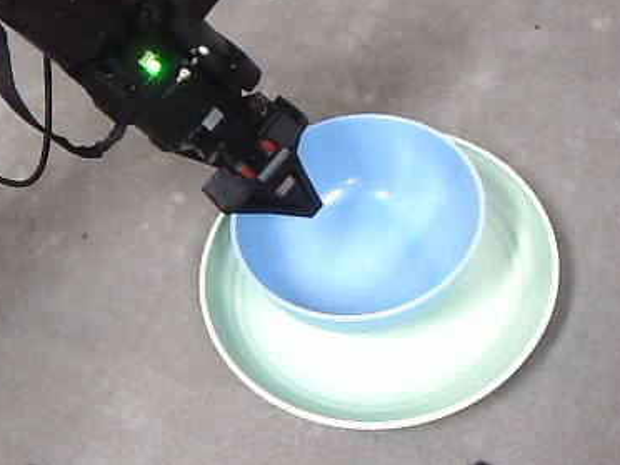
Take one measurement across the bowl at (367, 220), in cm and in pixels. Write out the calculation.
Real size ≈ 13.1 cm
Edge pixels: (291, 310), (440, 133)
Size in the image = sqrt((440 - 291)^2 + (310 - 133)^2) = 231 px
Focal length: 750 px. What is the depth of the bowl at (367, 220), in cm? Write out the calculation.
Depth = focal length * real size / size in the image = 750 * 13.1 / 231 = 42.5 cm
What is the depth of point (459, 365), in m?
0.409
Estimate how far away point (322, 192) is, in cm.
47.6
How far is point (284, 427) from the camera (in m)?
0.418
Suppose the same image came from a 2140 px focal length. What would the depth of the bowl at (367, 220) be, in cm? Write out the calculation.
Depth = focal length * real size / size in the image = 2140 * 13.1 / 231 = 121.4 cm
